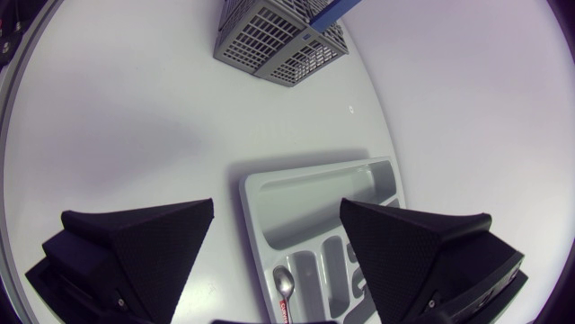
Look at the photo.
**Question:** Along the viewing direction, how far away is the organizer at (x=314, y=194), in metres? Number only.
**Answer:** 0.296

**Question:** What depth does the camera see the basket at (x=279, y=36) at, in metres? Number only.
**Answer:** 0.215

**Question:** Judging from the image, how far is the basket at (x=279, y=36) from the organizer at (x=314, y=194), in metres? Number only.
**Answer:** 0.222

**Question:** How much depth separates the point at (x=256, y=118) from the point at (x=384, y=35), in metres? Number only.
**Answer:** 0.355

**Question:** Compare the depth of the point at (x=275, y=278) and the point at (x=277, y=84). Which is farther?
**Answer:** point at (x=277, y=84)

